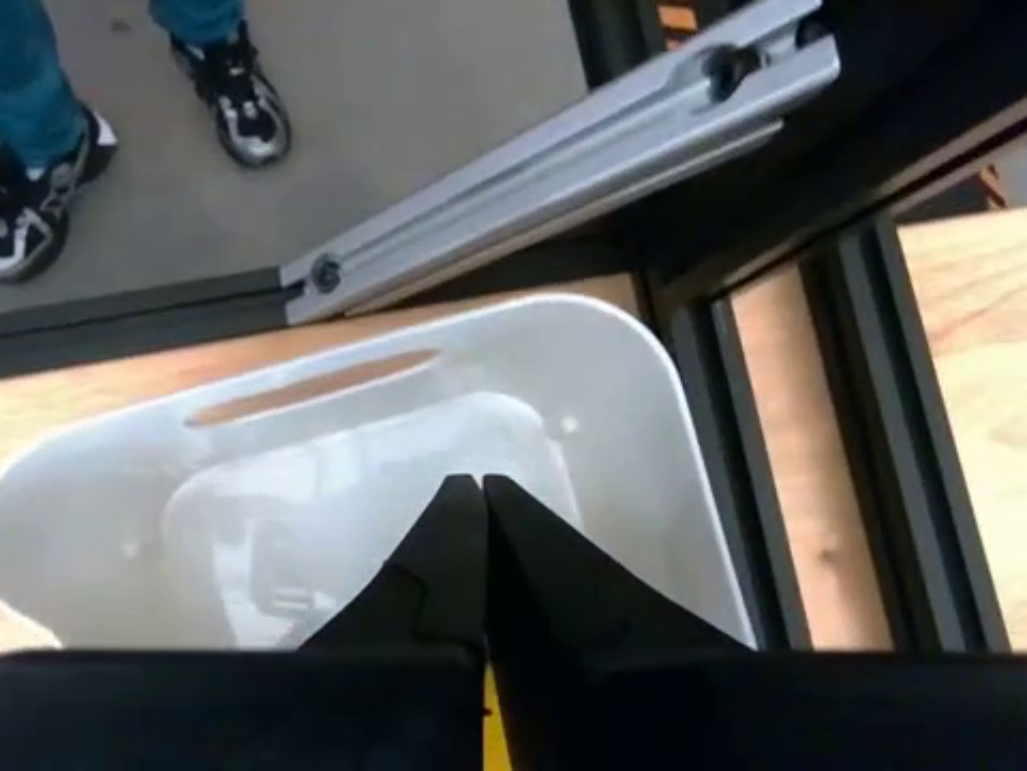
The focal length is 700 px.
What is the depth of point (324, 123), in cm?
103.7
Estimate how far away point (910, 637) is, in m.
0.200
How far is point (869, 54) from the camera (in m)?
0.110
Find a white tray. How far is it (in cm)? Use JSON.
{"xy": [627, 429], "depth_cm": 15.7}
